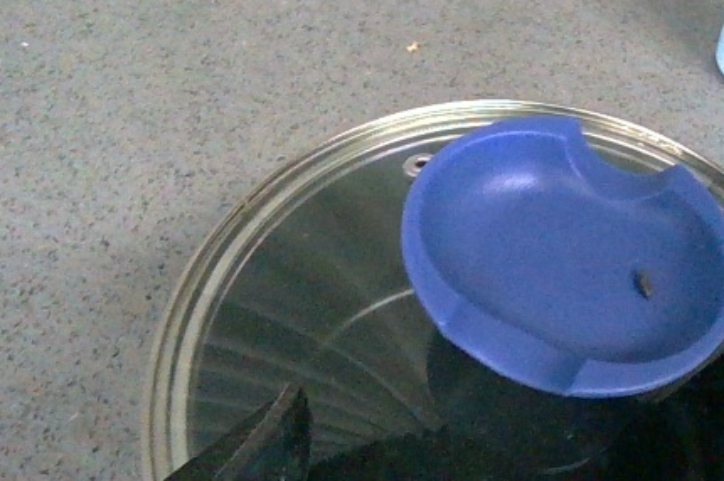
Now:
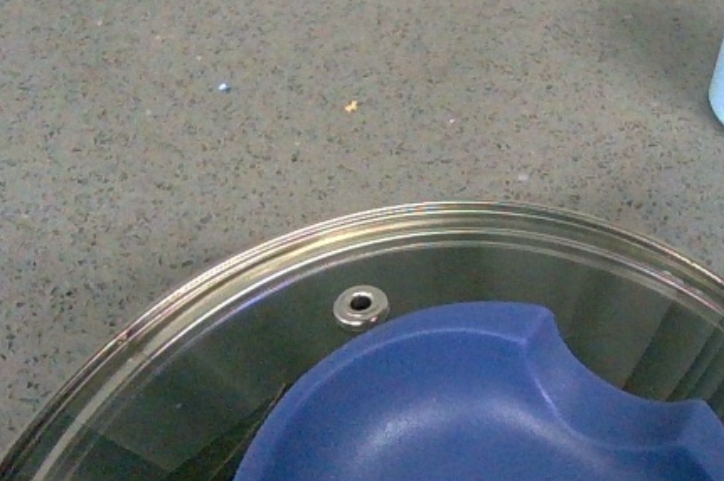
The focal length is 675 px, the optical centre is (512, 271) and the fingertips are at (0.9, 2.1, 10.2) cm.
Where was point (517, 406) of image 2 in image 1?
[564, 178]
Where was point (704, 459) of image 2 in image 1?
[687, 196]
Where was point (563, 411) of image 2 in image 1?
[593, 182]
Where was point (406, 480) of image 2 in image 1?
[502, 217]
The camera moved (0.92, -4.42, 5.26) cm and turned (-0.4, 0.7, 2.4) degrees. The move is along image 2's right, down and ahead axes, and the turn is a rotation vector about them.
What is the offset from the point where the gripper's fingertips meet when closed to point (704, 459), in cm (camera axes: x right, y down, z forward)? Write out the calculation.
Match in image 1: (687, 196)
Lens distortion: small
Corrected for the turn = (687, 196) rotated by (0.4, -0.7, -2.4) degrees = (675, 184)
Parallax in y = 184 - 459 = -275 px
Pixels from centre = 184 - 271 = -87 px
Depth = (focal length · move down - pixels from centre · move ahead) / parallax = (675 · (-4.42) - (-87) · 5.26) / (-275) = (-2983.5 - (-457.62)) / (-275) = -2525.88 / (-275) = 9.2 cm
Right of the camera = (x - centre x) · depth / focal length = (704 - 512) · 9.2 / 675 = 2.6 cm
Down from the camera = (y - centre y) · depth / focal length = (459 - 271) · 9.2 / 675 = 2.6 cm
Offset = (right, down, depth) - fingertips = (2.6, 2.6, 9.2) - (0.9, 2.1, 10.2) = (1.7, 0.5, -1.0) cm
Would the fingertips close on that exact spot? yes
